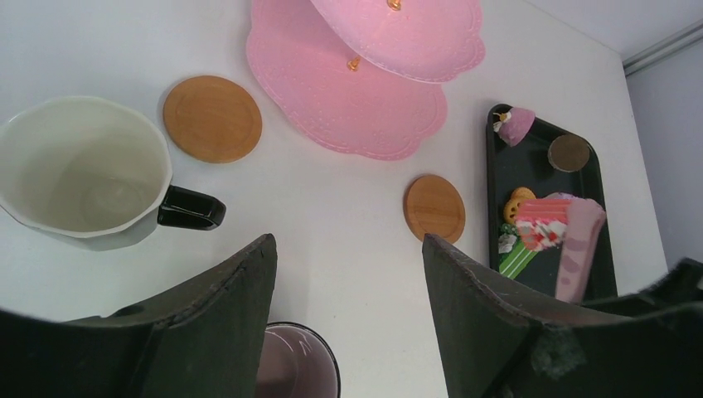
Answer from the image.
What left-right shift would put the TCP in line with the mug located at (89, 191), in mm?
203 mm left
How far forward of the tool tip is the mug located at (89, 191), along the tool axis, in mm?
99 mm
